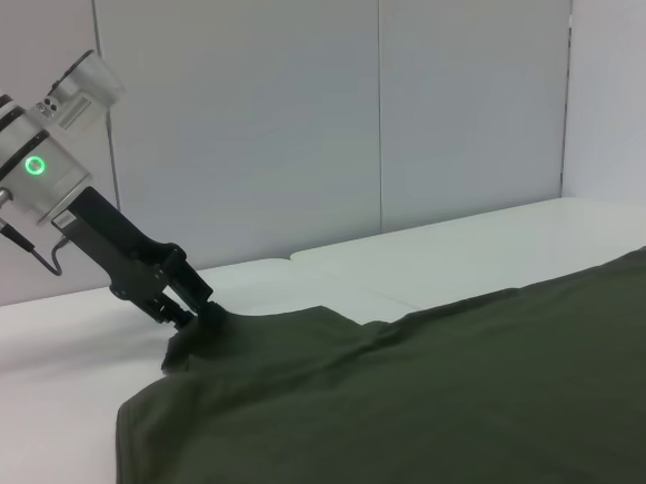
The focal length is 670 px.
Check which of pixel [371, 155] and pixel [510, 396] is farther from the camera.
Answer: pixel [371, 155]
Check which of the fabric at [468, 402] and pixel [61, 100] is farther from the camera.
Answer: pixel [61, 100]
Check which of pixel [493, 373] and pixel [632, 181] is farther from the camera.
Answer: pixel [632, 181]
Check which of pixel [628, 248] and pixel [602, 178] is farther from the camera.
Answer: pixel [602, 178]
